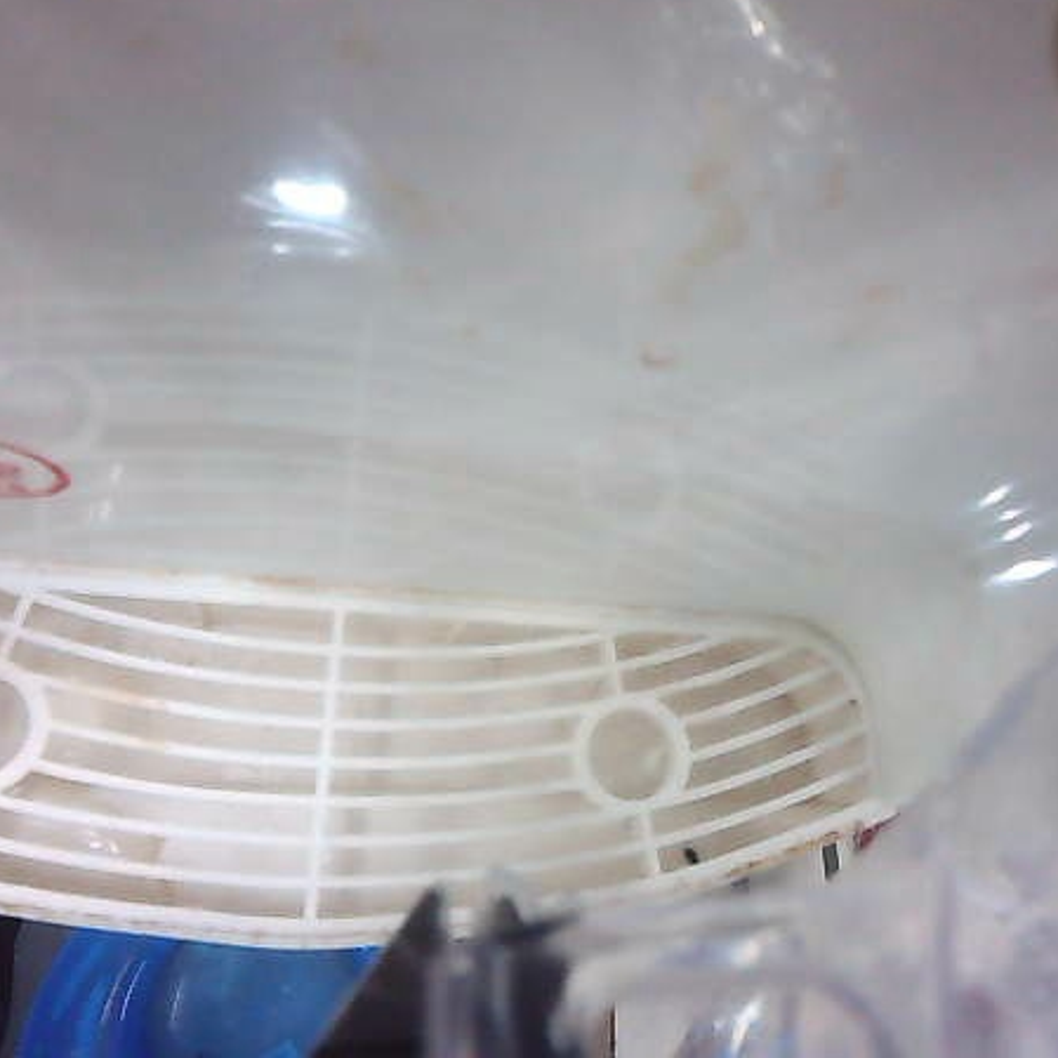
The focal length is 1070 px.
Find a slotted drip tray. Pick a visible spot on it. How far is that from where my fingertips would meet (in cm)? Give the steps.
Where the fingertips would meet: pixel (457, 924), depth ≈ 9.5 cm
Slotted drip tray: pixel (331, 752), depth ≈ 20.3 cm
Ahead = object depth - fingertip depth = 20.3 - 9.5 = 10.8 cm
Right of the fingertips ≈ -3.5 cm
Down from the fingertips ≈ 1.1 cm
Total distance = √(ahead² + right² + down²) = √(10.8² + (-3.5)² + 1.1²) = 11.4 cm
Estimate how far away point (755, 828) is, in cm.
21.8
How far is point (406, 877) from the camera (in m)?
0.20
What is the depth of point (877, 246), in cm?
9.6
